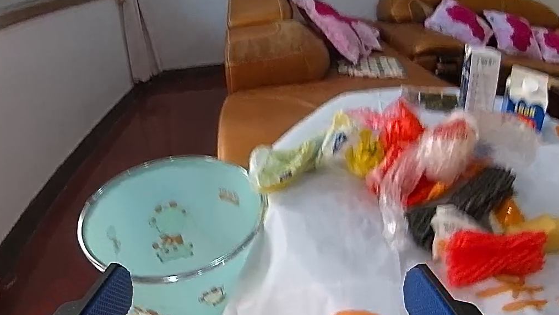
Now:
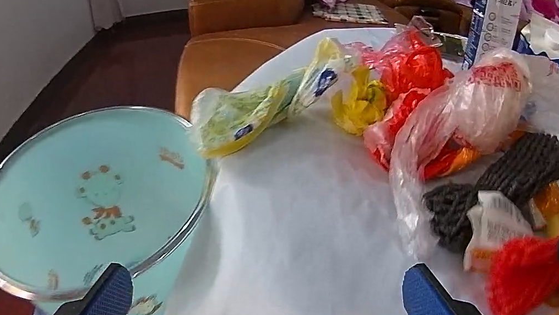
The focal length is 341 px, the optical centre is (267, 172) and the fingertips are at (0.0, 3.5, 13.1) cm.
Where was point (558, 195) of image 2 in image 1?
[515, 210]
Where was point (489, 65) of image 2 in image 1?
[446, 125]
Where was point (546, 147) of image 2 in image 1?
[495, 175]
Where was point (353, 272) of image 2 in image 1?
[355, 258]
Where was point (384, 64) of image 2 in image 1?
[382, 126]
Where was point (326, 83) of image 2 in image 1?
[340, 142]
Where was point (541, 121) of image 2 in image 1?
[494, 158]
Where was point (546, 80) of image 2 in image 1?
[498, 128]
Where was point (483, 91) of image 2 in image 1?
[439, 143]
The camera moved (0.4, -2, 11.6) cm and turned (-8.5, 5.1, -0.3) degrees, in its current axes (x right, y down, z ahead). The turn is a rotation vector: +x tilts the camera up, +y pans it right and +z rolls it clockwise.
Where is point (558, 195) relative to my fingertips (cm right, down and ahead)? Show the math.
Same point in image 1: (515, 210)
Lens distortion: too large to triangulate
Depth ≈ 19.4 cm
Right of the camera ≈ 22.9 cm
Down from the camera ≈ 1.8 cm
From the fingertips = (right, down, depth) − fingertips = (22.9, 1.8, 19.4) − (0.0, 3.5, 13.1) = (22.9, -1.7, 6.3) cm
Would the fingertips close on that exact spot? no
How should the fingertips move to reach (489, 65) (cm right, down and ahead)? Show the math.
Same point in image 1: (446, 125)
Lens distortion: too large to triangulate
Depth ≈ 16.9 cm
Right of the camera ≈ 13.7 cm
Down from the camera ≈ -6.5 cm
From the fingertips = (right, down, depth) − fingertips = (13.7, -6.5, 16.9) − (0.0, 3.5, 13.1) = (13.7, -10.0, 3.8) cm
Would the fingertips close on that exact spot? no
